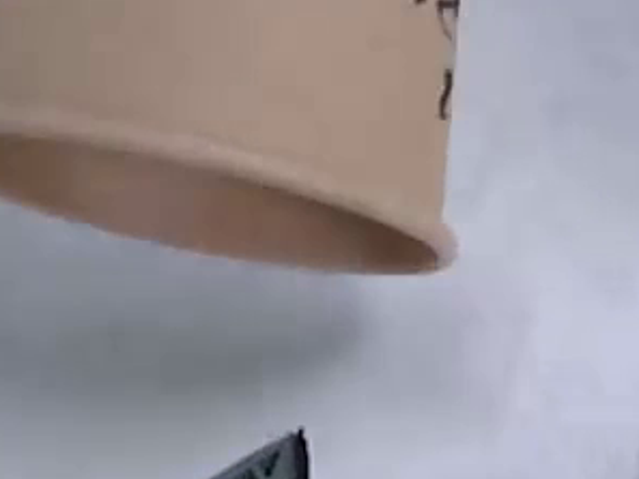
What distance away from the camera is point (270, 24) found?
0.348 feet

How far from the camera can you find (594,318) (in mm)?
164

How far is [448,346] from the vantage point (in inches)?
6.59

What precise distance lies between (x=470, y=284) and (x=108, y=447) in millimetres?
71

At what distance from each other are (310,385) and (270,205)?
0.108 ft

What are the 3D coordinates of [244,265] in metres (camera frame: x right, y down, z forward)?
(-0.013, 0.005, 0.170)

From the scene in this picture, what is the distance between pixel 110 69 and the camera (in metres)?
0.104

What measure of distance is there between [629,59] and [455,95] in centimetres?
2.9

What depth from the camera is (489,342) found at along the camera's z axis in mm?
167

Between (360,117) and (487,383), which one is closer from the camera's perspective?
(360,117)

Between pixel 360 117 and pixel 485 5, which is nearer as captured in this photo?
pixel 360 117

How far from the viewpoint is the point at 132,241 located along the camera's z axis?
0.566 ft

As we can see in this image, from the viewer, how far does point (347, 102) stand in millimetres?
107

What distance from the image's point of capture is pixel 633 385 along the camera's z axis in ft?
0.539

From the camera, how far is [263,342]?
0.171 metres

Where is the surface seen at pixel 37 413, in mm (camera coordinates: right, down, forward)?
(-51, 31, 177)

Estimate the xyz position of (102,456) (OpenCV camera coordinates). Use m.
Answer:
(-0.039, 0.039, 0.176)

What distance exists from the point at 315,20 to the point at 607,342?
8.6 cm

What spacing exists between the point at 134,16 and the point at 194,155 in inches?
0.68
